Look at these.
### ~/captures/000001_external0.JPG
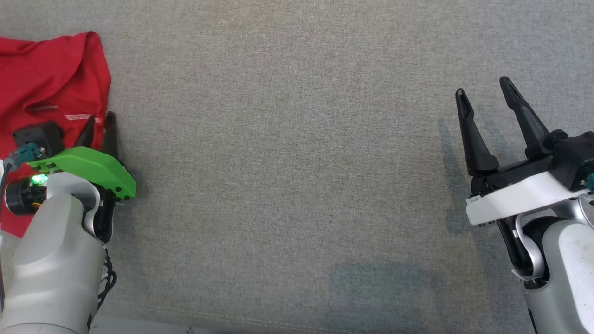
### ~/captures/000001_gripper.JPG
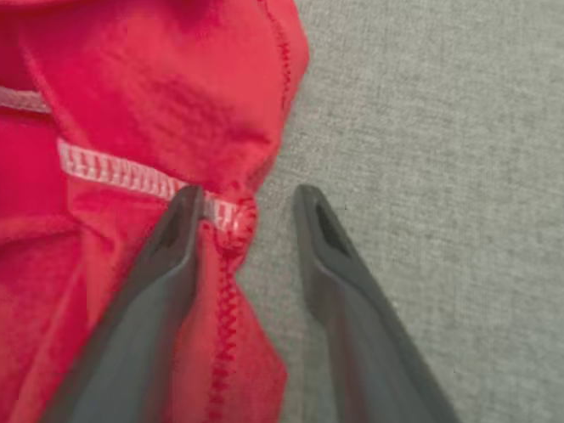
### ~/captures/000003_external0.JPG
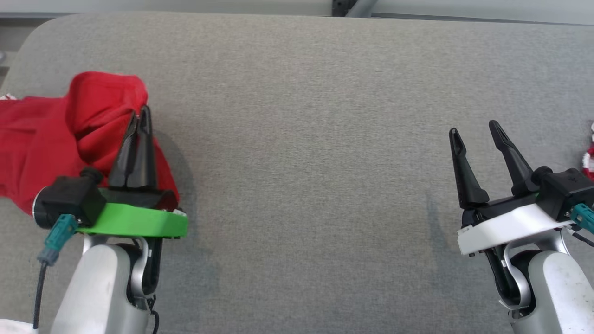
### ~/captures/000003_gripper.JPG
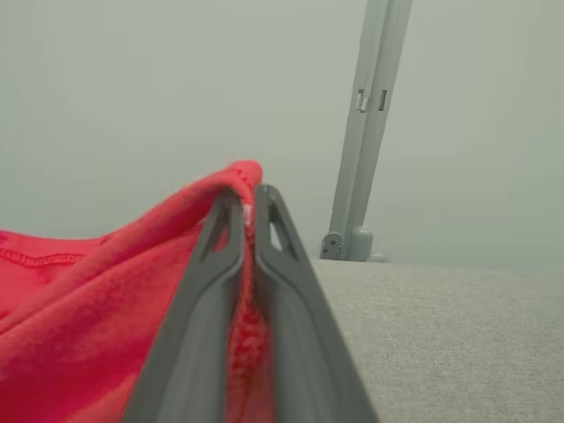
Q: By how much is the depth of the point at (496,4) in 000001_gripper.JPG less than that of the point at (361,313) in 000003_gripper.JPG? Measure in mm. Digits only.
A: 255
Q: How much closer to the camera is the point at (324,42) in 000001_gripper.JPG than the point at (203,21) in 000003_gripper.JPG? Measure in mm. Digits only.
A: 473
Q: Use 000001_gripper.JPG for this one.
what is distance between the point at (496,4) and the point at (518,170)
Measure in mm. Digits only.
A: 56
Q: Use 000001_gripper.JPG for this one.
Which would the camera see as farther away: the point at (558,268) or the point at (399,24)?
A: point at (399,24)
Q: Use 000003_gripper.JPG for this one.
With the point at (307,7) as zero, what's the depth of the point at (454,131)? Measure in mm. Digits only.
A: 130
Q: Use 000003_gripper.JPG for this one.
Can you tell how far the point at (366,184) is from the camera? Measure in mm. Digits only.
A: 757
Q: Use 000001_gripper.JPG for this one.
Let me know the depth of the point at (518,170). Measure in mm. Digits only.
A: 105
